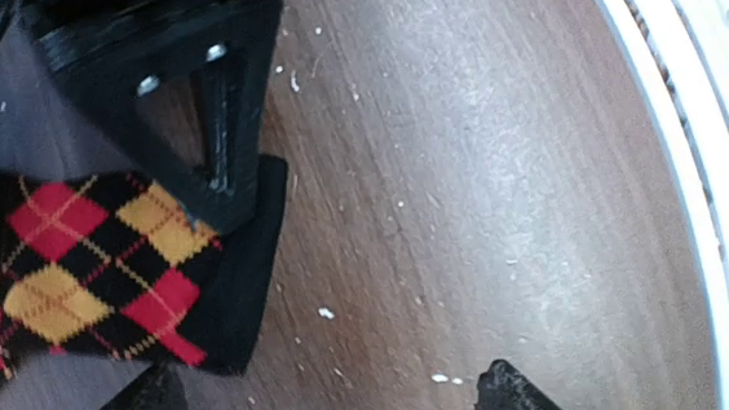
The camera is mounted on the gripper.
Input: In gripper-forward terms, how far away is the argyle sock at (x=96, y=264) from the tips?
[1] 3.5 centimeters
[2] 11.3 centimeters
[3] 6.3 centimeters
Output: [3] 6.3 centimeters
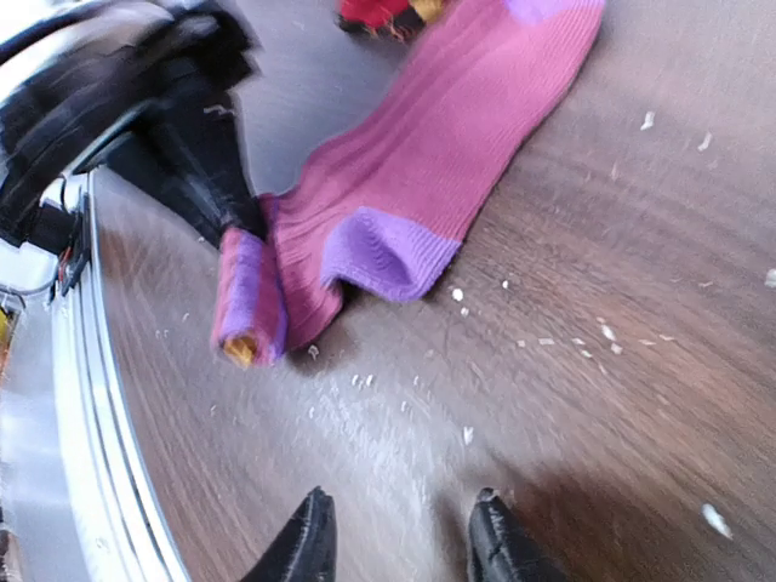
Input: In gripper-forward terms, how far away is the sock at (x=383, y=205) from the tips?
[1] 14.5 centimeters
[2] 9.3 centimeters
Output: [2] 9.3 centimeters
